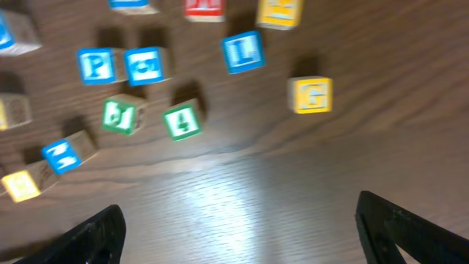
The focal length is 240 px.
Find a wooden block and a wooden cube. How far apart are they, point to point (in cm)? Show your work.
Wooden block: at (28, 182), depth ≈ 24.5 cm
Wooden cube: at (15, 109), depth ≈ 23.7 cm
Offset across the image ≈ 7.6 cm
Depth offset = 24.5 - 23.7 = 0.8 cm
Total distance = √(offset across the image² + depth offset²) = √(7.6² + 0.8²) = 7.6 cm
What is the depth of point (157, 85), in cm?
24.3
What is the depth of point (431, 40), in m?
0.22
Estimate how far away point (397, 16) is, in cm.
21.9
